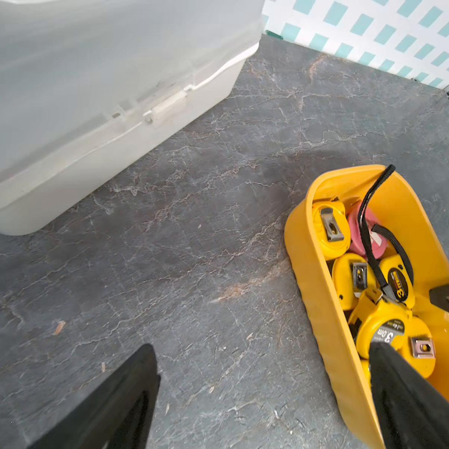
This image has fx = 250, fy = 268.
Give the straight-line distance between the metal clip at [335, 236] and the tool tip.
Answer:
0.184 meters
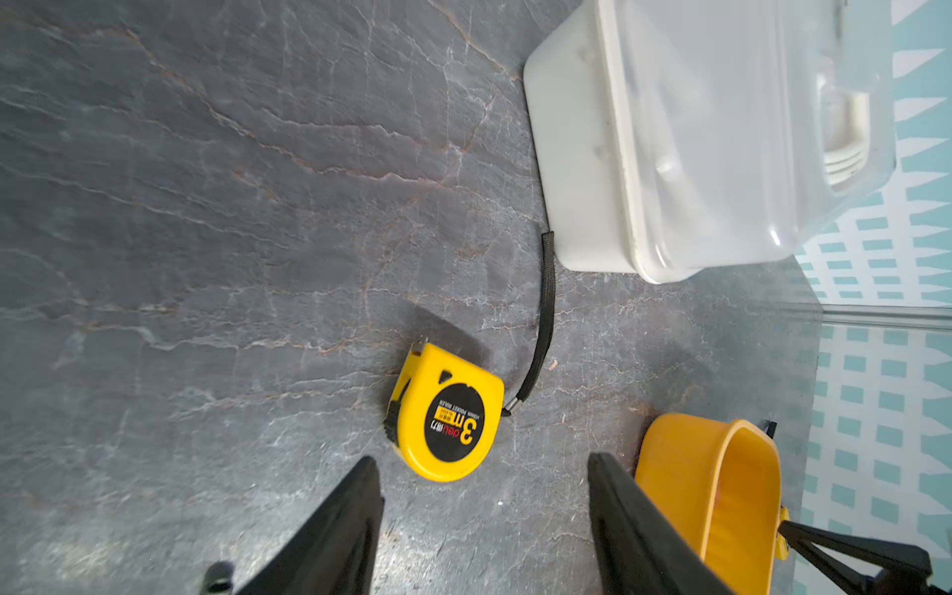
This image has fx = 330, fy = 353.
Give the straight-line distance between the yellow tape measure and the tool tip.
Answer:
0.066 meters
